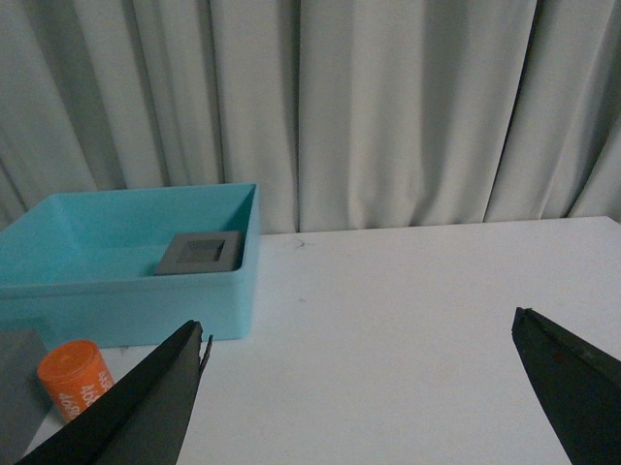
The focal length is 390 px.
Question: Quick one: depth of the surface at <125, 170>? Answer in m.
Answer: Approximately 0.576 m

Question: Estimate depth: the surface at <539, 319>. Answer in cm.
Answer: Approximately 9.2 cm

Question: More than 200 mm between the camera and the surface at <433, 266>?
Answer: Yes

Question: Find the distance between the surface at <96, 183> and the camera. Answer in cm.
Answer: Approximately 61.2 cm

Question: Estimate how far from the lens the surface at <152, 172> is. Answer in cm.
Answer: Approximately 59.4 cm

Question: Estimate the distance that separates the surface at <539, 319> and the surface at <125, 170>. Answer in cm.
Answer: Approximately 59.9 cm

